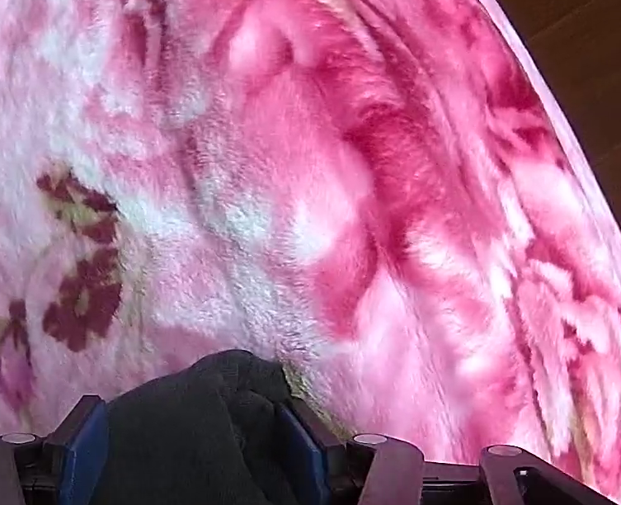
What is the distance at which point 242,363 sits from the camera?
0.515 feet

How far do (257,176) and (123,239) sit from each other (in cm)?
5.7

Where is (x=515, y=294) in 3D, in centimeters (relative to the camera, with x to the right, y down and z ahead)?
(6.8, 1.3, 19.5)

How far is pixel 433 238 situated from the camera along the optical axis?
158 mm

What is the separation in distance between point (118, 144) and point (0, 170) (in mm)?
75

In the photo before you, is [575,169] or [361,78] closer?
[361,78]

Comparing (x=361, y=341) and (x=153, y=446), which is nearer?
(x=153, y=446)

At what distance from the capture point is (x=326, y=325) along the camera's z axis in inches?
6.33

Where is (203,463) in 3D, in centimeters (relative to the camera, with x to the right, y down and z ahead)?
(-2.3, 4.7, 13.1)

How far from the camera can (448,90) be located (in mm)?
230

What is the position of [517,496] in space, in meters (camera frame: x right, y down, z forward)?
(0.030, 0.033, 0.079)

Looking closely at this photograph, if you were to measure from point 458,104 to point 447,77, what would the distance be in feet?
0.040

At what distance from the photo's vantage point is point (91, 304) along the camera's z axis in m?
0.206

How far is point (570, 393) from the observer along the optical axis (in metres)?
0.213

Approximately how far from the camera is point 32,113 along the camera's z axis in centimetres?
21.7

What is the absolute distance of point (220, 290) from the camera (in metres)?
0.176

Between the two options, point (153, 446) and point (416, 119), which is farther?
point (416, 119)

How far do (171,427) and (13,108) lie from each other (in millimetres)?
159

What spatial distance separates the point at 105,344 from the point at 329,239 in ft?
0.306

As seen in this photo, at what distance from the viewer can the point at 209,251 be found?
0.178 meters

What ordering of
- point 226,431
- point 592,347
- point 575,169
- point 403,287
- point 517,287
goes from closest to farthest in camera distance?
point 226,431
point 403,287
point 517,287
point 592,347
point 575,169

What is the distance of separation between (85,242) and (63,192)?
0.071ft

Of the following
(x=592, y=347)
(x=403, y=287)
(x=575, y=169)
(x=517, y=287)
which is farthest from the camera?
(x=575, y=169)
